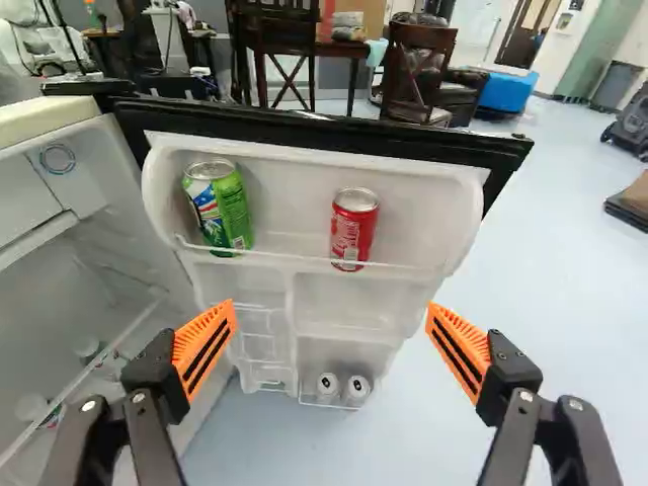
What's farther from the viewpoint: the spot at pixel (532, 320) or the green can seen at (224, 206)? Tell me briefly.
I'd go with the spot at pixel (532, 320).
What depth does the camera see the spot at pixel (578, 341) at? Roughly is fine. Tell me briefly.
I'd estimate 101 cm.
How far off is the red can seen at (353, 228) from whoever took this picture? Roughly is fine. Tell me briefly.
Around 28 cm.
